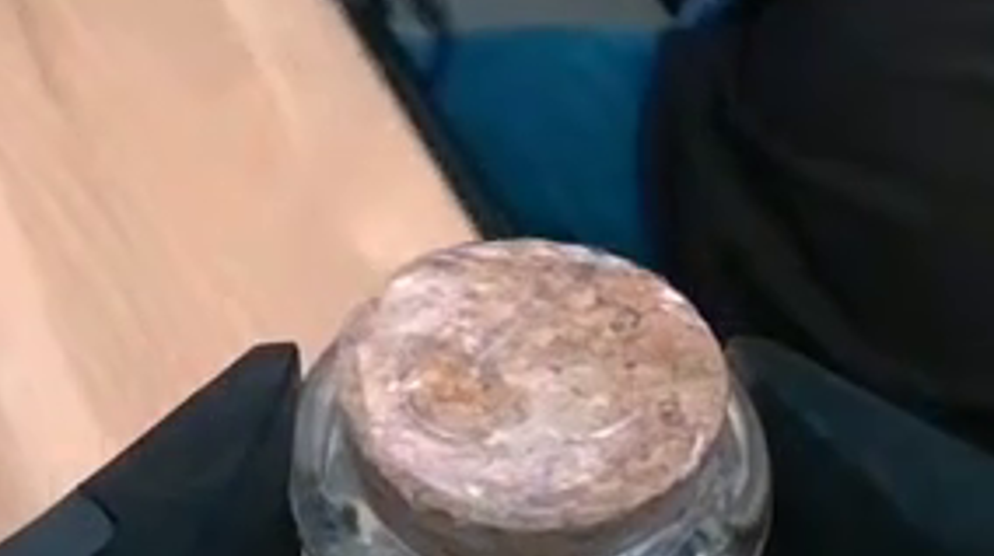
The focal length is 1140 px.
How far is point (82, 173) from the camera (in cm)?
30.1
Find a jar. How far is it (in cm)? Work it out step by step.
Position in the image: (530, 456)
Edges: (302, 535), (761, 535)
Size in the image = 761 - 302 = 459 px
True size: about 3.4 cm
Distance = focal length * true size / size in the image = 1140 * 3.4 / 459 = 8.4 cm
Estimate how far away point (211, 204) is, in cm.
31.6
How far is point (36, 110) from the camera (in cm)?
30.7
